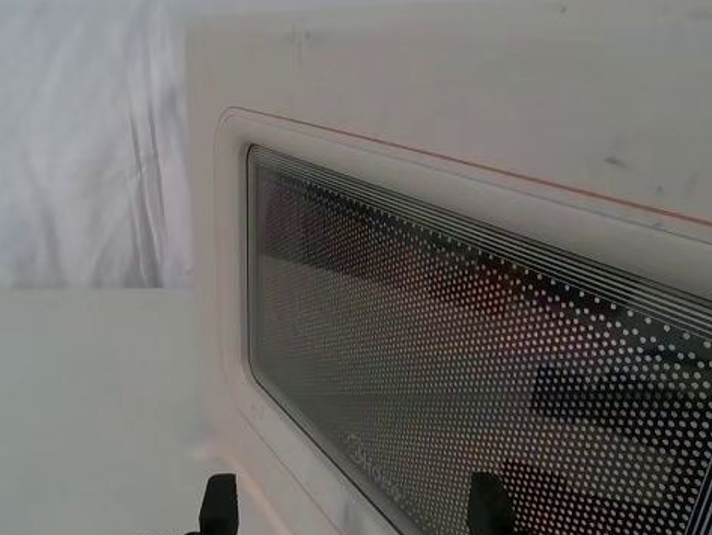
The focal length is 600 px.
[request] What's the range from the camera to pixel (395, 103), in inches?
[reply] 7.4 in.
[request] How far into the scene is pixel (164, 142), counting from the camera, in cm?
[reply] 63.7 cm.
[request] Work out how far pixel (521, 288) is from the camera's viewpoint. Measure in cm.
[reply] 17.4 cm.
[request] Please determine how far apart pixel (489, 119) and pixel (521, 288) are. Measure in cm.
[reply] 4.8 cm.
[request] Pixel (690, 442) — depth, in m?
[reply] 0.135 m.
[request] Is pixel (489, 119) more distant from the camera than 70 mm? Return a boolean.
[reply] True
